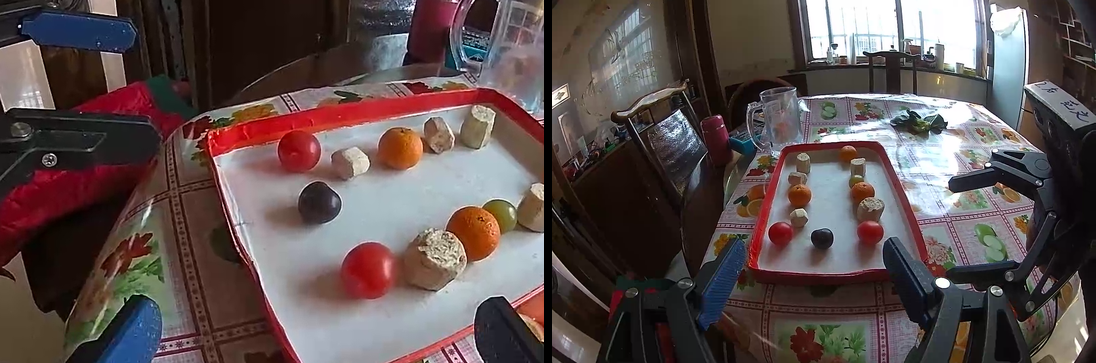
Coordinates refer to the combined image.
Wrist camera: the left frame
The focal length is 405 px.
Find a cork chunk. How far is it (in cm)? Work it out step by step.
Position in the image: (434, 259)
Edge pixels: (407, 284), (457, 238)
Size in pixels = √((457 − 407)² + (284 − 238)²) = 68 px
True size ≈ 4.0 cm
Depth = focal length × true size ÷ size in pixels = 405 × 4.0 ÷ 68 = 23.8 cm
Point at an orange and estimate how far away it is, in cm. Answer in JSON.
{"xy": [475, 233], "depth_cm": 23.7}
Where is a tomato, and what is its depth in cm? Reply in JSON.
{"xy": [369, 270], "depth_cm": 21.1}
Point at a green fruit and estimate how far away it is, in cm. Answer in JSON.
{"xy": [501, 214], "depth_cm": 25.9}
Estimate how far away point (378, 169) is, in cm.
31.7
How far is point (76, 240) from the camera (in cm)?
56.5
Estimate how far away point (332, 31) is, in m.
0.785
